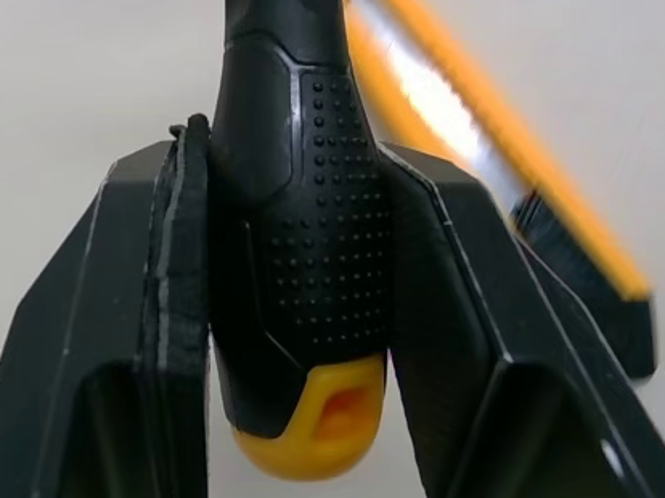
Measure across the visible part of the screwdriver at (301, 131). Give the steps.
Actual size ≈ 2.0 cm
Endpoints: (212, 132), (369, 131)
Size in the image = √((369 − 212)² + (132 − 131)²) = 157 px
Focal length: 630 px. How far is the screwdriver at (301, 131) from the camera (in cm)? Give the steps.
Depth = focal length × actual size / size in the image = 630 × 2.0 / 157 = 8.0 cm
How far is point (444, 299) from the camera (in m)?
0.063
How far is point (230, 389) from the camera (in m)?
0.080
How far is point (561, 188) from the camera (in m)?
0.164
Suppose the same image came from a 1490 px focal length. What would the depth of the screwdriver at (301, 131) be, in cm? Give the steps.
Depth = focal length × actual size / size in the image = 1490 × 2.0 / 157 = 19.0 cm
